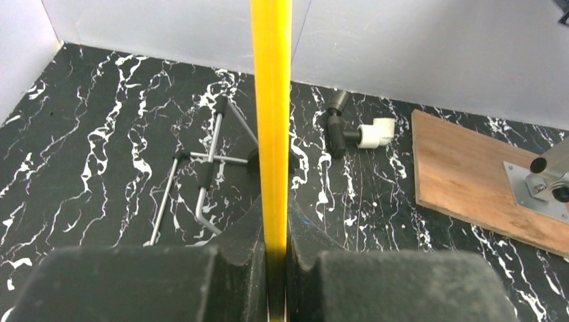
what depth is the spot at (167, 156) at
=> 0.389 m
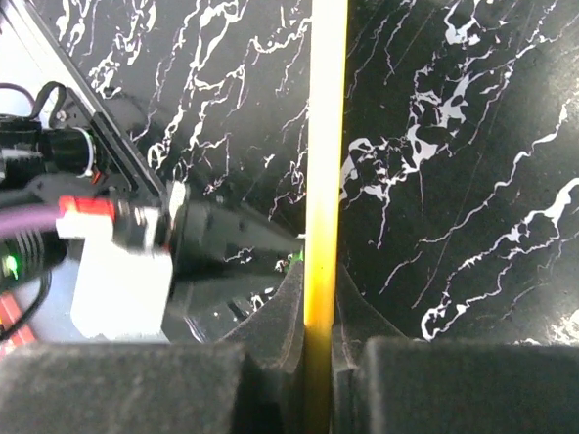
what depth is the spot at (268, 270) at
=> 0.314 m
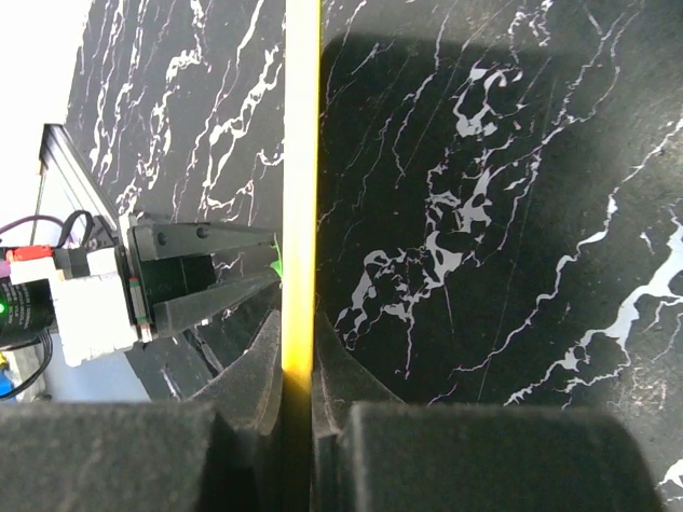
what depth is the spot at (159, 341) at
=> 0.543 m
